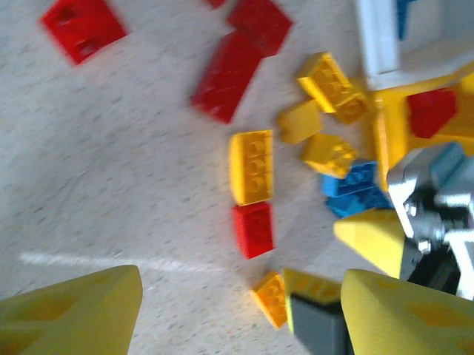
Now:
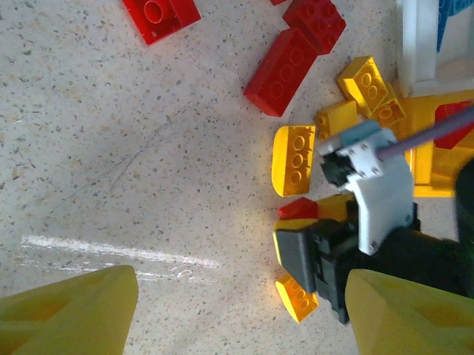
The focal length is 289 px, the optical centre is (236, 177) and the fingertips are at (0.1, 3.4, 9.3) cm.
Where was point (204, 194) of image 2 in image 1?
[161, 209]
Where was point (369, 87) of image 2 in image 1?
[329, 84]
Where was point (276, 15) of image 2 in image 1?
[218, 20]
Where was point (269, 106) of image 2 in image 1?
[220, 114]
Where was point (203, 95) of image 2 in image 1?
[146, 109]
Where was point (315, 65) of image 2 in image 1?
[267, 66]
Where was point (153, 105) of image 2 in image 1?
[92, 125]
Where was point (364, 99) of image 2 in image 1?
[324, 96]
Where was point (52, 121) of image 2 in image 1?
out of view
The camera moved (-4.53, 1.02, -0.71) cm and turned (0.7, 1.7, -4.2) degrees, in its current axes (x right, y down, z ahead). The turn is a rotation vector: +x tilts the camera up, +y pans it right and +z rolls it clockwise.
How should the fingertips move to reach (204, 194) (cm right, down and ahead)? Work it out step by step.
Same point in image 1: (161, 209)
Lens distortion: small
With the camera's turn undone = (161, 209) rotated by (-0.7, -1.7, 4.2) degrees = (149, 207)
Disparity in x = 149 - 204 = -55 px
Pixels from centre = 149 - 236 = -87 px
Depth = (focal length · move right - pixels from centre · move ahead) / disparity = (289 · (-4.53) - (-87) · (-0.71)) / (-55) = (-1309.17 - 61.77) / (-55) = -1370.94 / (-55) = 24.9 cm
Right of the camera = (x - centre x) · depth / focal length = (204 - 236) · 24.9 / 289 = -2.8 cm
Down from the camera = (y - centre y) · depth / focal length = (194 - 177) · 24.9 / 289 = 1.5 cm
From the fingertips = (right, down, depth) - fingertips = (-2.8, 1.5, 24.9) - (0.1, 3.4, 9.3) = (-2.9, -1.9, 15.6) cm
If I closed now, would that point be between the fingertips? no
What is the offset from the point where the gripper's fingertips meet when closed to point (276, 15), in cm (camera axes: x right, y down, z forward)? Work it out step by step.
Same point in image 1: (218, 20)
Lens distortion: small
With the camera's turn undone = (218, 20) rotated by (-0.7, -1.7, 4.2) degrees = (221, 23)
Disparity in x = 221 - 276 = -55 px
Pixels from centre = 221 - 236 = -15 px
Depth = (focal length · move right - pixels from centre · move ahead) / disparity = (289 · (-4.53) - (-15) · (-0.71)) / (-55) = (-1309.17 - 10.65) / (-55) = -1319.82 / (-55) = 24.0 cm
Right of the camera = (x - centre x) · depth / focal length = (276 - 236) · 24.0 / 289 = 3.3 cm
Down from the camera = (y - centre y) · depth / focal length = (15 - 177) · 24.0 / 289 = -13.5 cm
From the fingertips = (right, down, depth) - fingertips = (3.3, -13.5, 24.0) - (0.1, 3.4, 9.3) = (3.2, -16.9, 14.7) cm
If I closed now, would that point be between the fingertips? no
